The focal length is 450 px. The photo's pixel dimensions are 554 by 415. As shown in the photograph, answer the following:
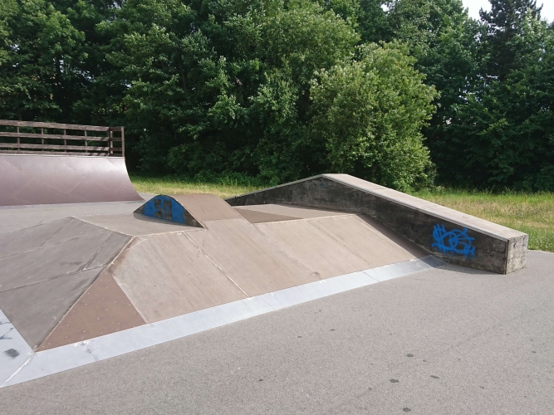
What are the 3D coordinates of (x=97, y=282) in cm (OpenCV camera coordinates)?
(-175, 74, 445)

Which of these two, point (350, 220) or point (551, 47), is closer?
point (350, 220)

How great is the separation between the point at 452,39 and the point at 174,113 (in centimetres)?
1698

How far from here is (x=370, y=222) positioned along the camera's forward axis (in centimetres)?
836

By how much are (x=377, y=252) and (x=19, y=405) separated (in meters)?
5.36

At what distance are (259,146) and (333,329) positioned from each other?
20675 mm

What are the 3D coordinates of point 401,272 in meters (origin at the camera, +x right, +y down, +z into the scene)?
(1.84, 0.96, 6.69)

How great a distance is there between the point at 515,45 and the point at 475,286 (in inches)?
1018

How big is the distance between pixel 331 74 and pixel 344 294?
58.8 feet

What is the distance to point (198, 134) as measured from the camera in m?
25.3

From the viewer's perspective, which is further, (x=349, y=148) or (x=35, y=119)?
(x=35, y=119)

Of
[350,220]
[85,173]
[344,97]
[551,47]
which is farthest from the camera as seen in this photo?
[551,47]

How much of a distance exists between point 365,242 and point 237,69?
741 inches

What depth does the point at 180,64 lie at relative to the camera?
25808mm

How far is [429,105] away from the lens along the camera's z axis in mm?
21470

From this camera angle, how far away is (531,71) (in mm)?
24395

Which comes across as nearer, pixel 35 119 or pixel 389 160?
pixel 389 160

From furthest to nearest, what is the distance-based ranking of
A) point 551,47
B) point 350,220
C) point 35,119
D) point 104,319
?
point 35,119 > point 551,47 > point 350,220 > point 104,319

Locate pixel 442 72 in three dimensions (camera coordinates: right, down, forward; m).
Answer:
(9.90, -8.08, 27.18)

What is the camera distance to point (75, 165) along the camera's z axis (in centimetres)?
1418

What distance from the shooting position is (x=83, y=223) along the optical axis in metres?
6.43

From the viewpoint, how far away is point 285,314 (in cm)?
480

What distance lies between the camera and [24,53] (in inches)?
1149
